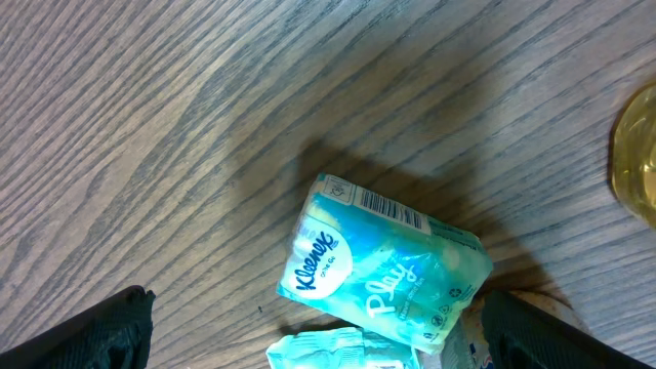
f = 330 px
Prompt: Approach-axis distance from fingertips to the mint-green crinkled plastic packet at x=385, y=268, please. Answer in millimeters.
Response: 31 millimeters

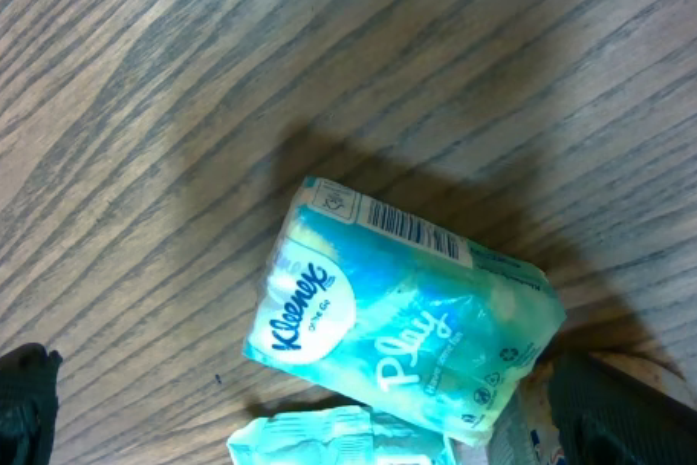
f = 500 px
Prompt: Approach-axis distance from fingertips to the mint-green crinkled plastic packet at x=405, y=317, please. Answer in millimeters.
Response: 31 millimeters

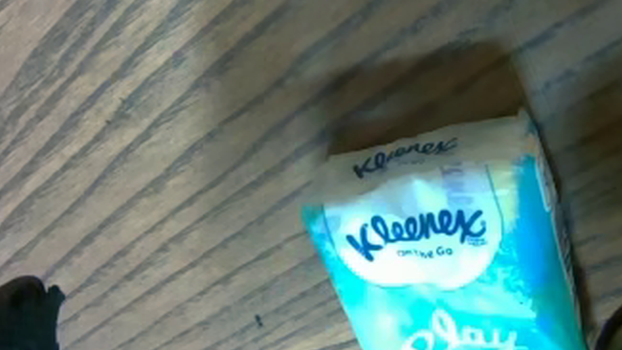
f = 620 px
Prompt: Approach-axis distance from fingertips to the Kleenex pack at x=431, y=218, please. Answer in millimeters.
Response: 34 millimeters

